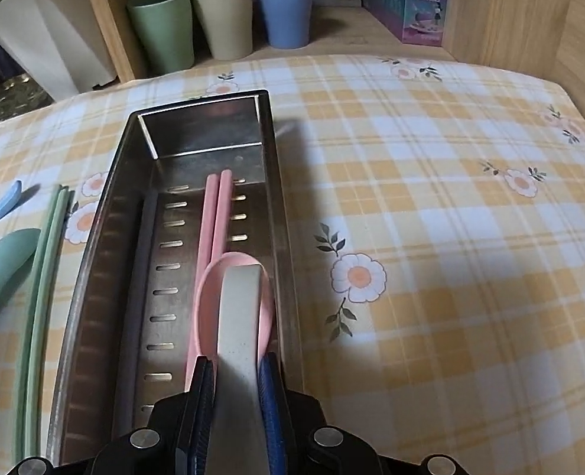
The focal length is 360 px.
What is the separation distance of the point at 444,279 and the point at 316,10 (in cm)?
53.2

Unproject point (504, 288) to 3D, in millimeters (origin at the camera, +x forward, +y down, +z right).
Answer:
(185, 25, 125)

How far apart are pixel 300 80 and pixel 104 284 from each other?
260 mm

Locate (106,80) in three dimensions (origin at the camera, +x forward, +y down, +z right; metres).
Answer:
(0.389, -0.208, -0.223)

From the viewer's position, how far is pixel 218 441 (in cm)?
9.5

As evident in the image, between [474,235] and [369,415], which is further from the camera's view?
[474,235]

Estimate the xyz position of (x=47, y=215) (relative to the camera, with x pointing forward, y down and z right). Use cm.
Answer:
(21.8, -2.0, -17.2)

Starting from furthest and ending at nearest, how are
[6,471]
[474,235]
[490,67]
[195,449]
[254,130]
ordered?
[490,67] > [254,130] > [474,235] > [6,471] > [195,449]

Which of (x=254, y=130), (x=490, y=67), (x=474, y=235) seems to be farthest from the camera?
(x=490, y=67)

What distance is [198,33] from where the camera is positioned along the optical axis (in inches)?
15.65

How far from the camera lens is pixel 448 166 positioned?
9.76 inches

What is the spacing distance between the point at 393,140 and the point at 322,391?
0.191 metres

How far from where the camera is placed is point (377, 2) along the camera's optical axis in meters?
0.488

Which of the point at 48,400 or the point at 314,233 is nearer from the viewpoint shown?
the point at 48,400

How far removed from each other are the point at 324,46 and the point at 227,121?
268 millimetres

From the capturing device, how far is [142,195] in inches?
8.62

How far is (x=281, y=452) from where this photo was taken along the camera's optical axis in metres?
0.071

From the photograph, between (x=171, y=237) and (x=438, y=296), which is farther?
(x=171, y=237)

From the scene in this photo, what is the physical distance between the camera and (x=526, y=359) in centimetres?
15.9

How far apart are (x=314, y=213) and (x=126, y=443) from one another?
0.171m

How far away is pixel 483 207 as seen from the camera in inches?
8.82

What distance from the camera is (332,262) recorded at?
0.195m

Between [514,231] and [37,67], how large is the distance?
50.2 cm
